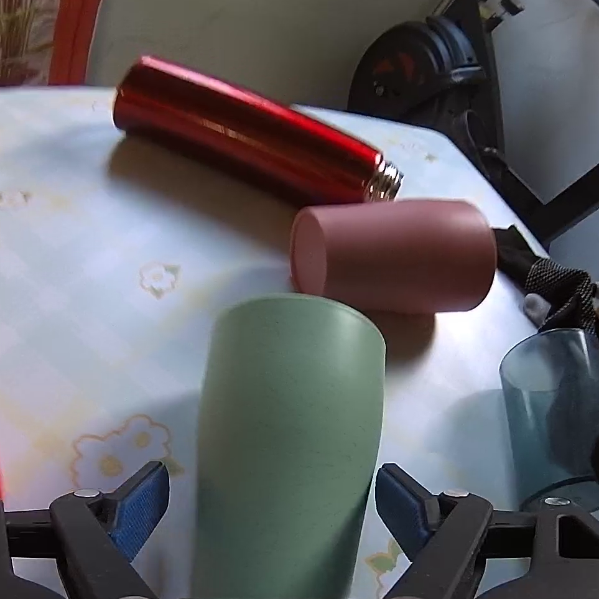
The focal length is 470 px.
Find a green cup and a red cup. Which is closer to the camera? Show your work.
Green cup: pixel (290, 405), depth ≈ 12.5 cm
Red cup: pixel (408, 256), depth ≈ 22.6 cm
Compare the depths: 12.5 < 22.6
Closer to the camera: green cup
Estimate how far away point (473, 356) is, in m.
0.280
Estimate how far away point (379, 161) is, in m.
0.268
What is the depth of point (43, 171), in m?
0.259
